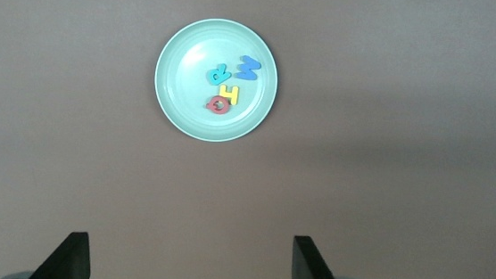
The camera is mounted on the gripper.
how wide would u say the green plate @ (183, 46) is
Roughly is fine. 20 cm
